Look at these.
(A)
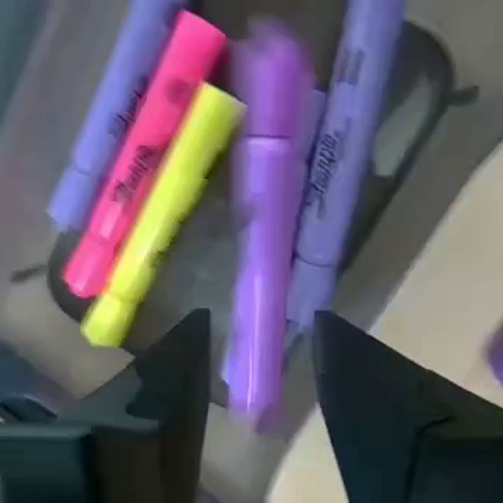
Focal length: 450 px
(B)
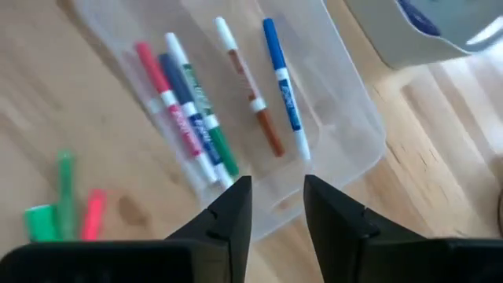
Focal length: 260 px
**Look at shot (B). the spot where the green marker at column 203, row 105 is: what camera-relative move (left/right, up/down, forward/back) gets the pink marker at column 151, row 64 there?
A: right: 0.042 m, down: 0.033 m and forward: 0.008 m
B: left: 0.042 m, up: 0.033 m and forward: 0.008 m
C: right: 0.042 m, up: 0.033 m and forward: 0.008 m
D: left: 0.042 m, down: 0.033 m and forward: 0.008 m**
A

